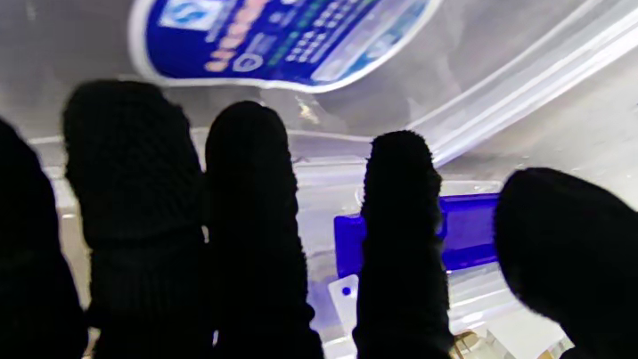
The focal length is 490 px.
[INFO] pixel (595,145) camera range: 0.312 meters
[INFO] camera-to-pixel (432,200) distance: 0.121 meters
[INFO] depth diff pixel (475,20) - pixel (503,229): 0.047 meters
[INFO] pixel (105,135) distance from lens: 0.061 meters
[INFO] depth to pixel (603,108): 0.245 meters
